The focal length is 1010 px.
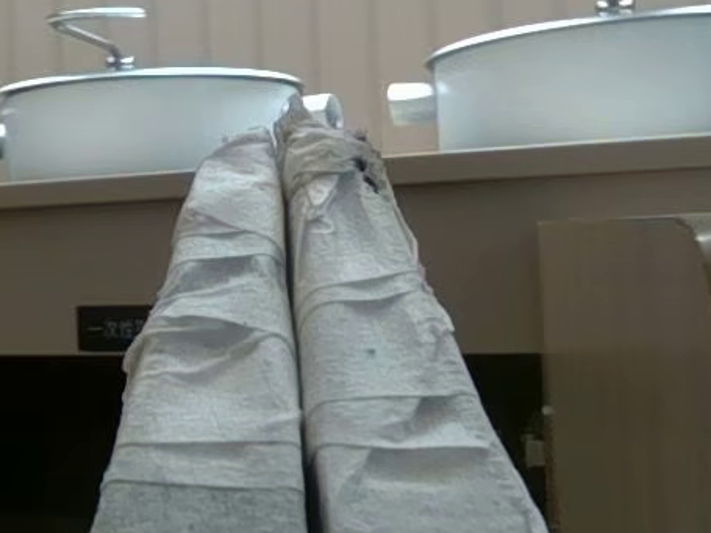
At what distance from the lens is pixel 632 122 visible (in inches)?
32.27

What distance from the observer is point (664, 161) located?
558mm

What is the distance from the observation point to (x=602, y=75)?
32.49 inches

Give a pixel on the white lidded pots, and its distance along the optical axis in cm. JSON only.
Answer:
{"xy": [146, 118], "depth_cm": 93.2}

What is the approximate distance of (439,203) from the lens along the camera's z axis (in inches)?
22.51

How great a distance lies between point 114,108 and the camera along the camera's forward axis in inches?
36.65

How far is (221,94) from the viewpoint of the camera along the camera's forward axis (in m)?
0.950
